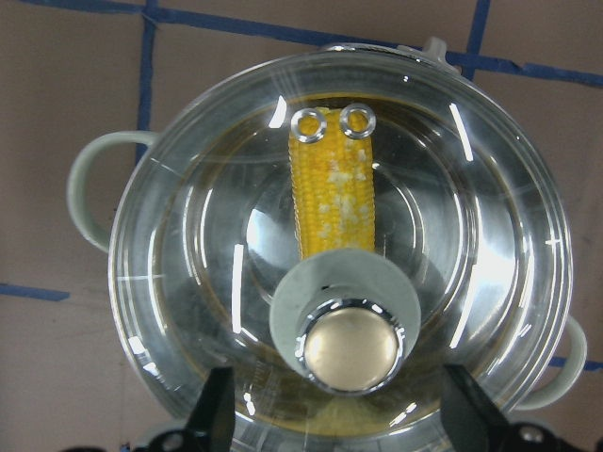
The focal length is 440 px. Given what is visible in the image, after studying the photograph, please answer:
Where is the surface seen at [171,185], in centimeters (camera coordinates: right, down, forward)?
(-7.0, -2.2, 23.4)

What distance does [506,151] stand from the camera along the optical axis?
22.6 cm

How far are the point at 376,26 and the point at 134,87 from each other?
0.631ft

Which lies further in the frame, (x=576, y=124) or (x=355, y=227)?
(x=576, y=124)

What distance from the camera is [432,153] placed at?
27.2 cm

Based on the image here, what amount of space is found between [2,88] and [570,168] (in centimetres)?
45.9

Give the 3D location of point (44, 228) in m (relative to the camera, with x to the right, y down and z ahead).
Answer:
(-0.219, 0.002, 0.371)

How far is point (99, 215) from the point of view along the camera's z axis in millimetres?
367

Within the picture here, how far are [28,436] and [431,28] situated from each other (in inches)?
20.19

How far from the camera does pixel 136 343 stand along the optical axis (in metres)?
0.241

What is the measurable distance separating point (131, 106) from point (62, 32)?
2.89 inches

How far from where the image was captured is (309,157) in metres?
0.239

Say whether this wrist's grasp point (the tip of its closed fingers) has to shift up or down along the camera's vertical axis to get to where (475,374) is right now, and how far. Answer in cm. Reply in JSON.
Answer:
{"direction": "down", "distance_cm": 3.1}

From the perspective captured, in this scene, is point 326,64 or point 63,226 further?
point 63,226

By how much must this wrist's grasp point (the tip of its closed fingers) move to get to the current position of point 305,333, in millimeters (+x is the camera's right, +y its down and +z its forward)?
(-11, -14, 18)

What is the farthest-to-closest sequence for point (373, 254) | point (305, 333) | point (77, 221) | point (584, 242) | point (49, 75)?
point (584, 242) > point (49, 75) > point (77, 221) > point (373, 254) > point (305, 333)

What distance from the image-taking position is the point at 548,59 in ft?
1.099

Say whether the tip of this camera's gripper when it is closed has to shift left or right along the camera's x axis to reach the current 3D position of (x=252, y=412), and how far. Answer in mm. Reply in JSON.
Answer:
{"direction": "left", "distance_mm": 43}

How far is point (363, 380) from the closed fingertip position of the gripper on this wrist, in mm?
27

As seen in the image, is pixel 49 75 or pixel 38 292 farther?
pixel 38 292

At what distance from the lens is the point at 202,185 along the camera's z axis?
10.23 inches

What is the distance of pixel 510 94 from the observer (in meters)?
0.341

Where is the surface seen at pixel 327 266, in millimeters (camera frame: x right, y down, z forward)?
(11, 18, 196)

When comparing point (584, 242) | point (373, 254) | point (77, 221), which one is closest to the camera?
point (373, 254)

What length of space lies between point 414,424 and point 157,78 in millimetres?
305

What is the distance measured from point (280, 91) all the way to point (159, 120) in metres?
0.165

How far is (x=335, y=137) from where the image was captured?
0.234 meters
